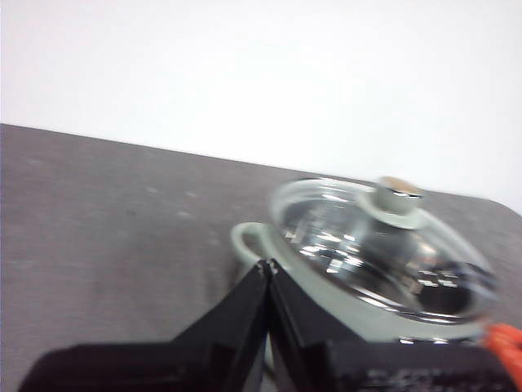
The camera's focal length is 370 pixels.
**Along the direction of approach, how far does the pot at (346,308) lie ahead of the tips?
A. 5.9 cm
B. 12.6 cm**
B. 12.6 cm

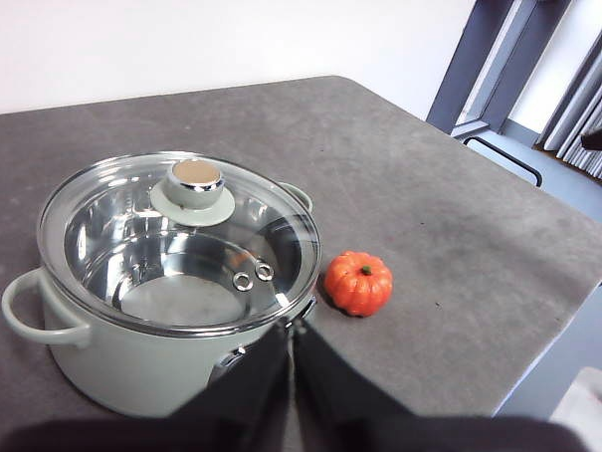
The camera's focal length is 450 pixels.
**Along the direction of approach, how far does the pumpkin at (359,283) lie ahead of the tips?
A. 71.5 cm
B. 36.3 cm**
B. 36.3 cm

